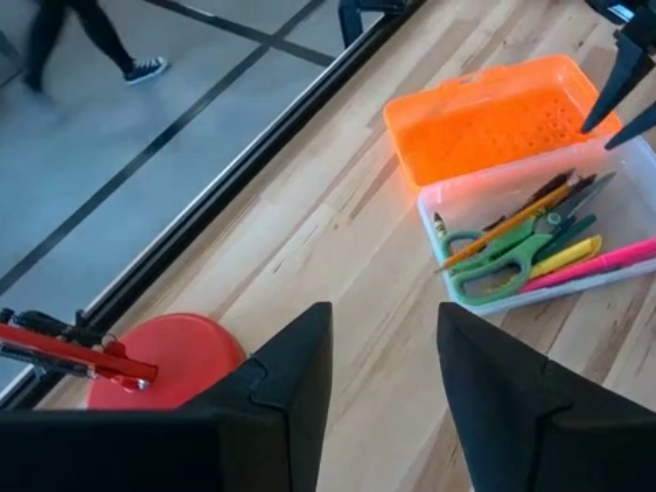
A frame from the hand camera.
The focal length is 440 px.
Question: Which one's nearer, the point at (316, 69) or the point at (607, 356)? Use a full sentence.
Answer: Between the point at (316, 69) and the point at (607, 356), the one more in the foreground is the point at (607, 356).

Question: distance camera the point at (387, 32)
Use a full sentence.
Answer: Seen from the camera, the point at (387, 32) lies at a depth of 60.8 centimeters.

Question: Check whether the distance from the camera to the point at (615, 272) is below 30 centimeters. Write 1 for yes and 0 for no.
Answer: 0

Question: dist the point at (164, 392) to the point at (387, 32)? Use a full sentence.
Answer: Taking depth into account, the point at (164, 392) and the point at (387, 32) are 52.7 centimeters apart.

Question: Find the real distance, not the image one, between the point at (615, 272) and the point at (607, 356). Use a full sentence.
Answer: Measured point to point, the point at (615, 272) and the point at (607, 356) are 7.3 centimeters apart.

